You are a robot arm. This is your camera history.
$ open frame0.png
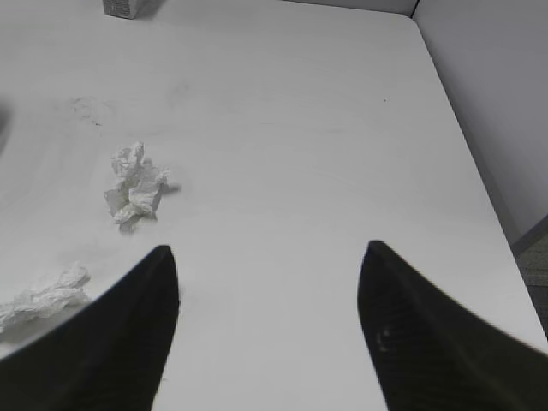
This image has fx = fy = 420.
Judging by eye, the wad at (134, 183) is 371 mm from the camera.
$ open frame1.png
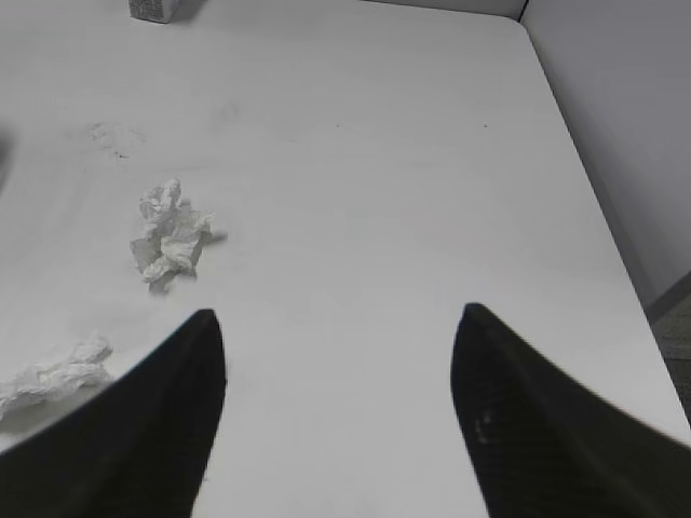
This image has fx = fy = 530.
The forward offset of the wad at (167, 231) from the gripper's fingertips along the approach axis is 238 mm.
